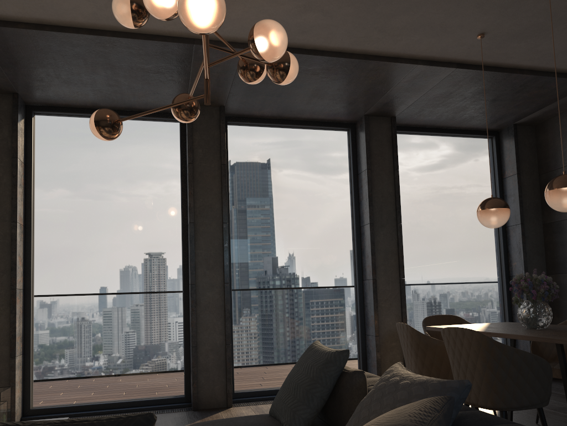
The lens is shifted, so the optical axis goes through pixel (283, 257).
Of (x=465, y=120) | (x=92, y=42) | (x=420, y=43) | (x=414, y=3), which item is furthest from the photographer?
(x=465, y=120)

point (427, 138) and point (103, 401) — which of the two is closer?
point (103, 401)

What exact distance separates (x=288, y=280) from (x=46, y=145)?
2785 millimetres

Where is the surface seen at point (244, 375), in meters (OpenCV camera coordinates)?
(-0.41, 1.23, 5.09)

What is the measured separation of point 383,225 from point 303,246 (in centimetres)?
90

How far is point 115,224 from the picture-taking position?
4.91 m

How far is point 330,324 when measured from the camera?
5371 mm

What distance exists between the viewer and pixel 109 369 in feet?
15.7

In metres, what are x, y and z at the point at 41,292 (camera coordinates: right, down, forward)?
(-2.32, 0.33, 4.70)

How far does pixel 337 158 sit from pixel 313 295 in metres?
1.59

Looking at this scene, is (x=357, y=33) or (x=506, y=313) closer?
(x=357, y=33)

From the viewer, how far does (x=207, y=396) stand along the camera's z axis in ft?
15.5

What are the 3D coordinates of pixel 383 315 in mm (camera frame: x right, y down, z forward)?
(1071, 614, 5240)

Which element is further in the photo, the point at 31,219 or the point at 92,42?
the point at 31,219

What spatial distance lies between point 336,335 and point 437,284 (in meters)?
1.38

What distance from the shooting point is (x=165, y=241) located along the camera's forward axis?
5.02 m

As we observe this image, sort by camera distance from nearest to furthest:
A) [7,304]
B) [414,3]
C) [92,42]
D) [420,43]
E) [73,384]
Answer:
[414,3]
[92,42]
[420,43]
[7,304]
[73,384]

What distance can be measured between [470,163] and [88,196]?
4404 millimetres

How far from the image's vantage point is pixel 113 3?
8.17ft

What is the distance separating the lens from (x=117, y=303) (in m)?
4.85

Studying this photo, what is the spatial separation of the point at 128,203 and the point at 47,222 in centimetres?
78

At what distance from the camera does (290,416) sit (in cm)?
236

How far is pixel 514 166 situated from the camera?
19.1ft
